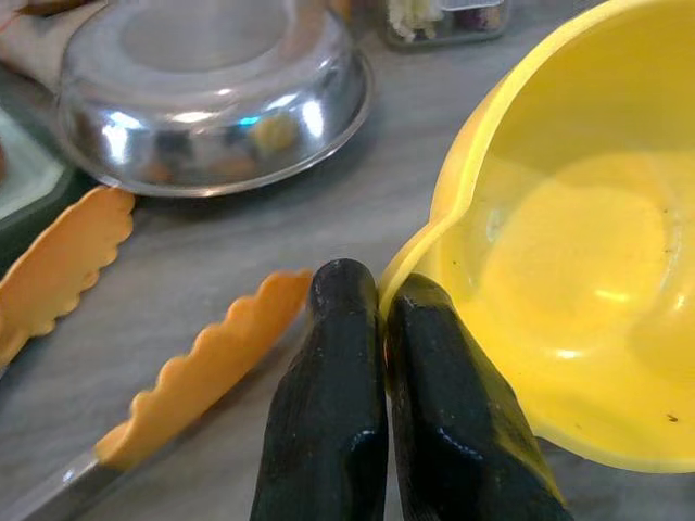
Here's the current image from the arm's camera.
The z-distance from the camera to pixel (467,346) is 7 centimetres.
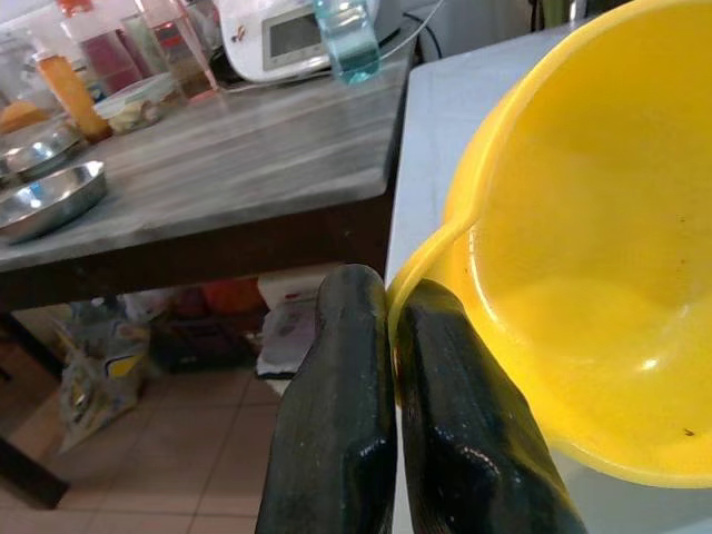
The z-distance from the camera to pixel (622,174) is 14 centimetres.
